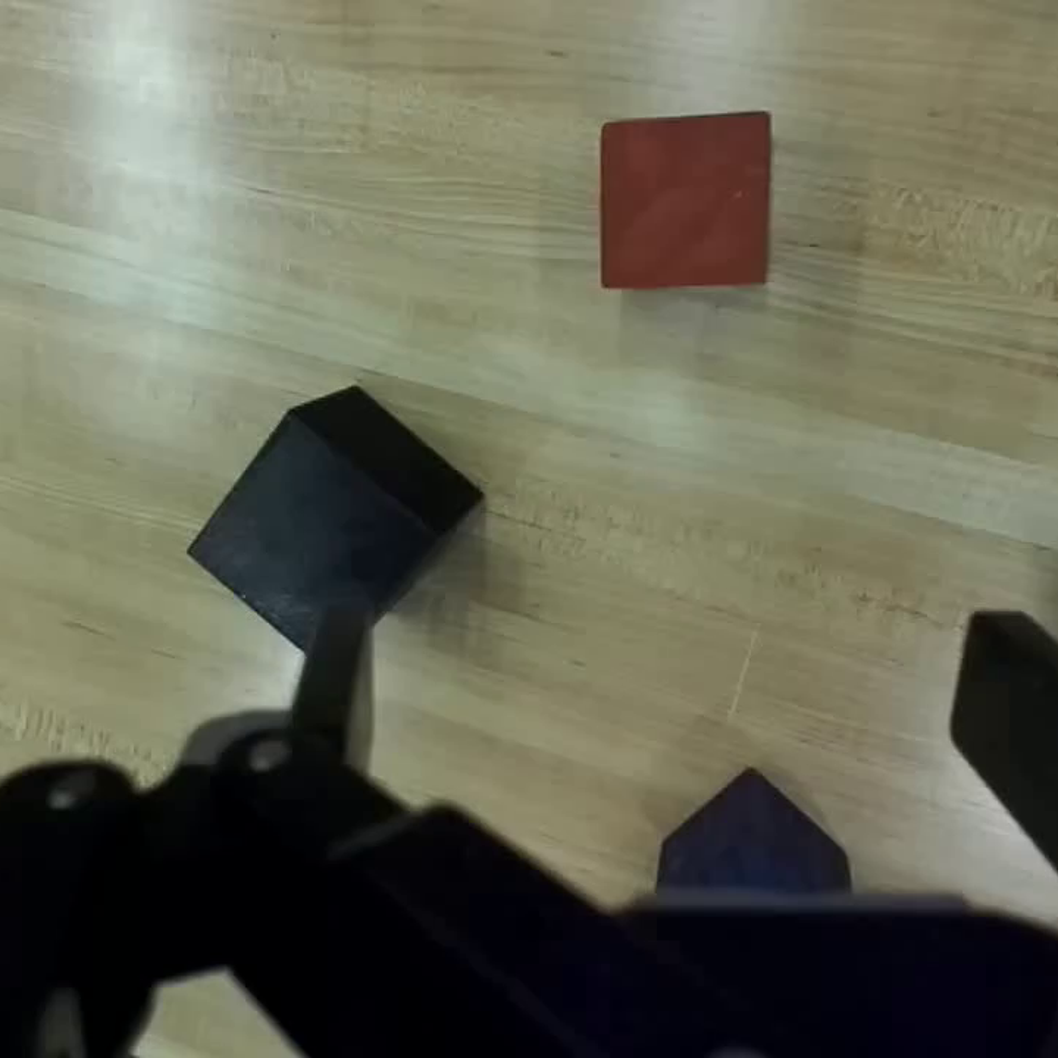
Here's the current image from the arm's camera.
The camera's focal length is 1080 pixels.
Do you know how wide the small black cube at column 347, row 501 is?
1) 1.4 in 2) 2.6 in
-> 2)
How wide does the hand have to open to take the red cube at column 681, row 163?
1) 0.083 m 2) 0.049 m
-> 2)
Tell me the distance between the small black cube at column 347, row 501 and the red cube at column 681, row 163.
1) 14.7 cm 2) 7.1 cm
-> 1)
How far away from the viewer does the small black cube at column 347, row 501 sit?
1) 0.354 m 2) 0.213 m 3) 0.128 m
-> 1)
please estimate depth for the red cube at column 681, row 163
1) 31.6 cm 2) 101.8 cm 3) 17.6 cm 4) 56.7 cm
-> 1)
